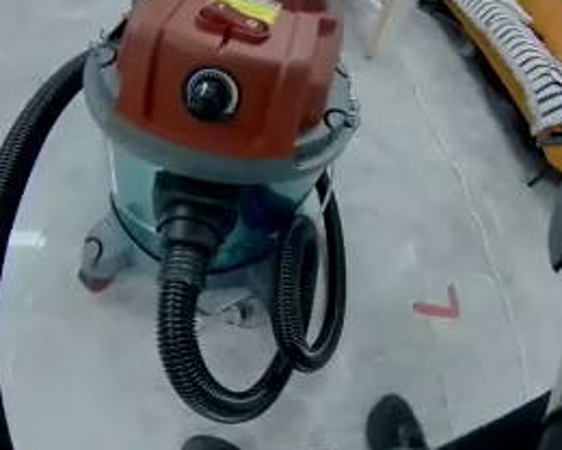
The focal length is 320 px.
I want to know how far the red-topped vacuum cleaner at (228, 70) is from the camera. Use cm. Reply in plain English.
Answer: Looking through the camera, the red-topped vacuum cleaner at (228, 70) is about 27.1 cm away.
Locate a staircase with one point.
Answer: I don't see a staircase.
distance camera the spot at (232, 442)
Use cm. Reply in plain English.
Answer: The camera sees the spot at (232, 442) at a depth of 45.5 cm.
Looking at this photo, what's the depth of the spot at (323, 81)? Use cm. Reply in plain English.
Answer: In this image, the depth of the spot at (323, 81) is roughly 32.7 cm.
